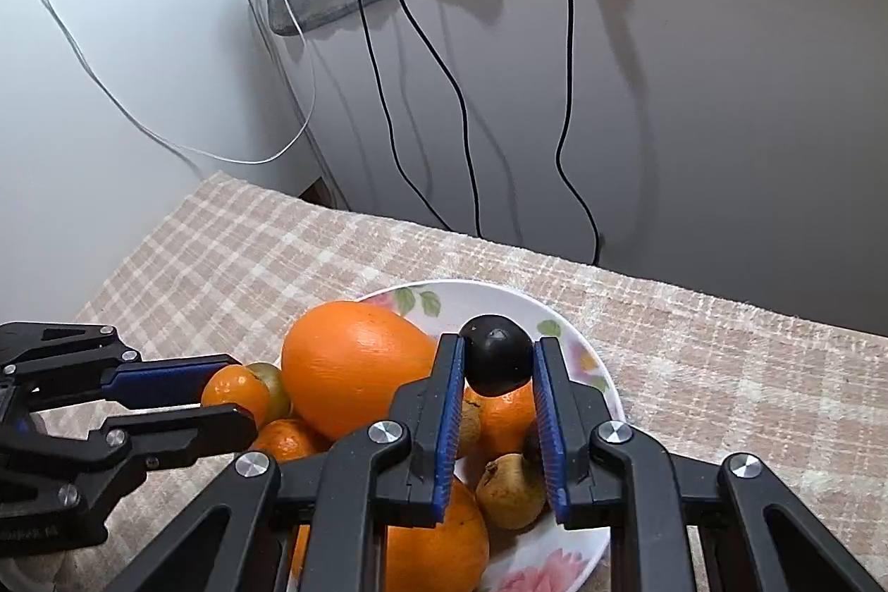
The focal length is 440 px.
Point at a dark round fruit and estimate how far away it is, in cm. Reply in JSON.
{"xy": [500, 349], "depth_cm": 12.0}
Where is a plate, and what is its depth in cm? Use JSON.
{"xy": [535, 571], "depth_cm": 12.1}
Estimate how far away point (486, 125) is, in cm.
45.2
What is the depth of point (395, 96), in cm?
48.6
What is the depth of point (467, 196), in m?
0.55
